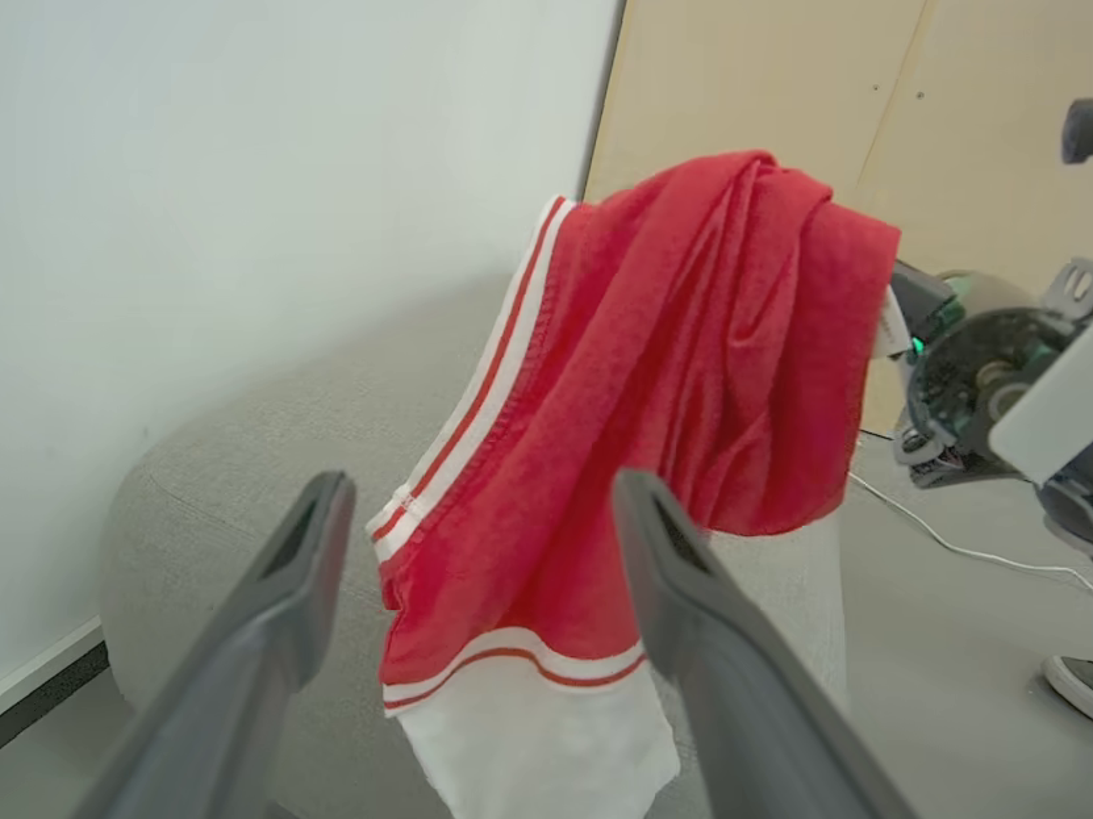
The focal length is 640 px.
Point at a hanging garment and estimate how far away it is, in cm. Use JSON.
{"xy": [675, 370], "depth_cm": 22.3}
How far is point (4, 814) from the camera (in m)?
0.563
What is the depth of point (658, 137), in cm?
146.7
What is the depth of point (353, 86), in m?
0.761
